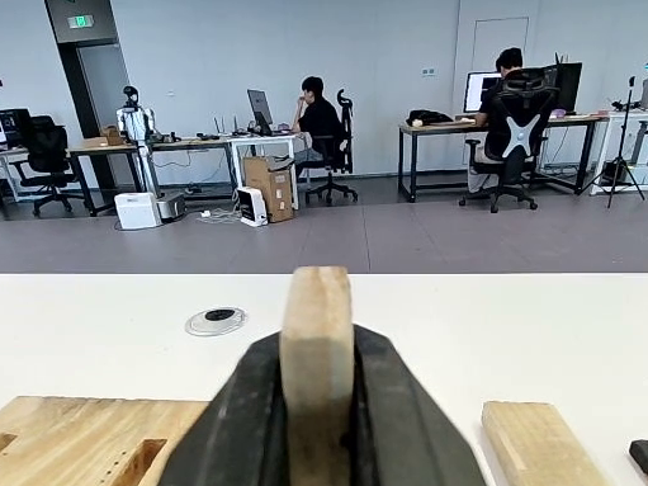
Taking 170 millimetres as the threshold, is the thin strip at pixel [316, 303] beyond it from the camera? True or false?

False

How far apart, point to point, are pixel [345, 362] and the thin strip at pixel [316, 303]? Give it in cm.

1.4 centimetres

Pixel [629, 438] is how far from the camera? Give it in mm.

203 millimetres

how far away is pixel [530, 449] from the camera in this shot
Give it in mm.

170 millimetres

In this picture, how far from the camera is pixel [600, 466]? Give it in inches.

7.4 inches

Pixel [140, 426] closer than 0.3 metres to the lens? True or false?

True

